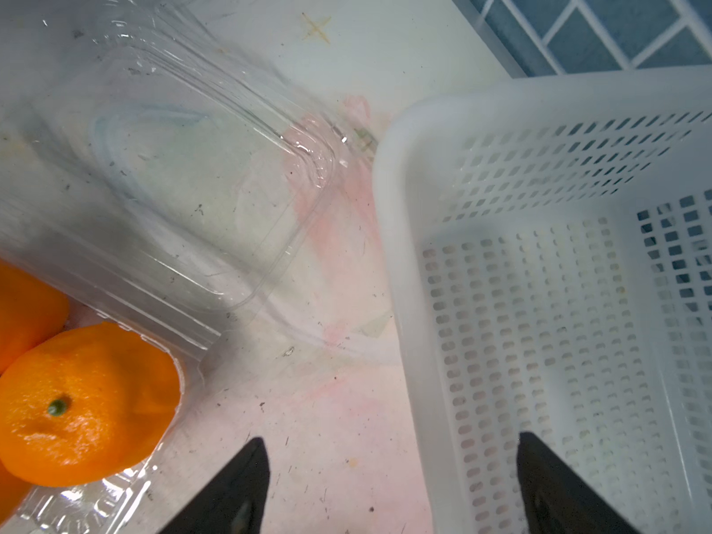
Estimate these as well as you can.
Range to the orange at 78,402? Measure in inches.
6 in
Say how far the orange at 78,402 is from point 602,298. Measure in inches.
14 in
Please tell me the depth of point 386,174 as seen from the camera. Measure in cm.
13 cm
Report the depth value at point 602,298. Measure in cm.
24 cm
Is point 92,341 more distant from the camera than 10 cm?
yes
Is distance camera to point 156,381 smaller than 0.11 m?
no
